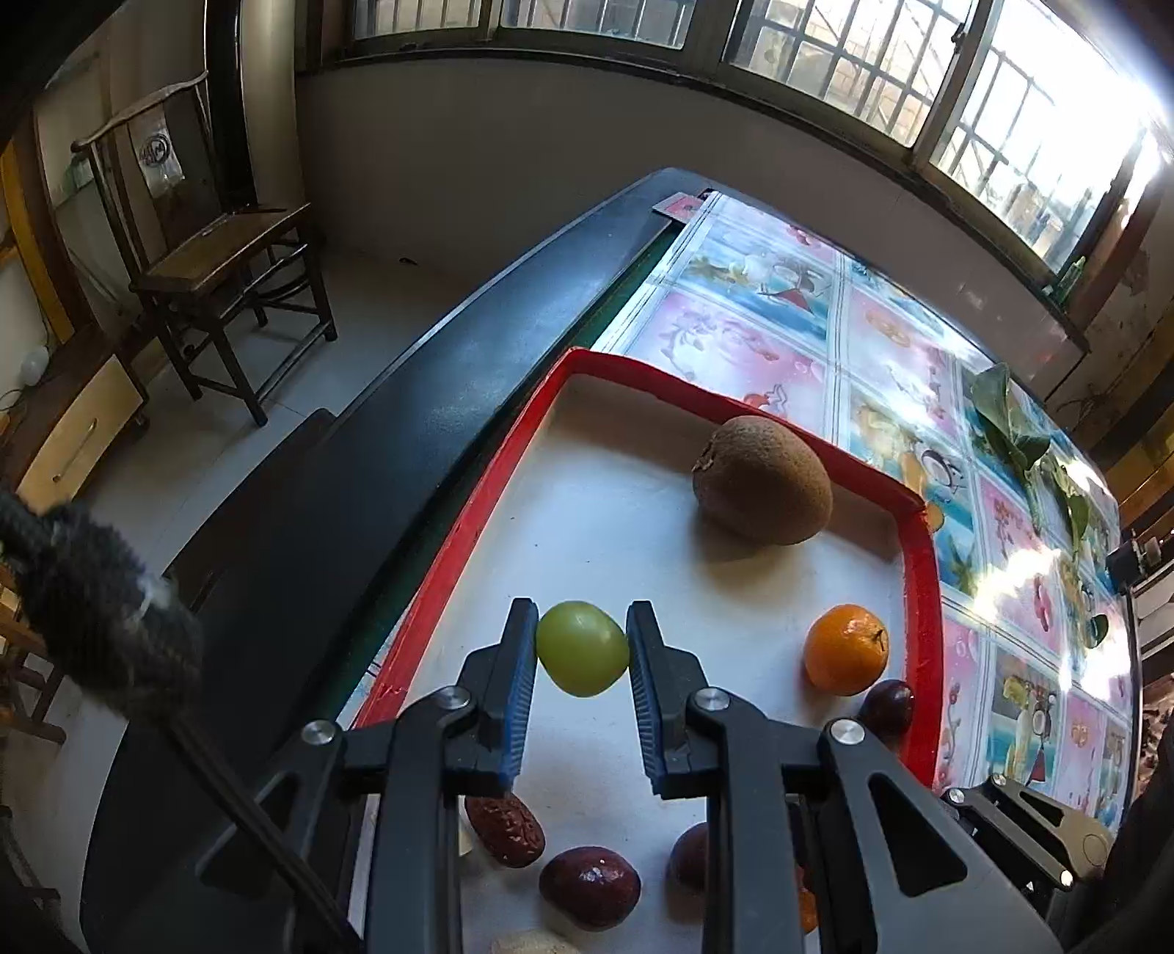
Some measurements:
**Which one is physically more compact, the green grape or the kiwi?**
the green grape

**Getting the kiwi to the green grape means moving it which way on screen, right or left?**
left

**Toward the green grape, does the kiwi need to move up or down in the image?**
down

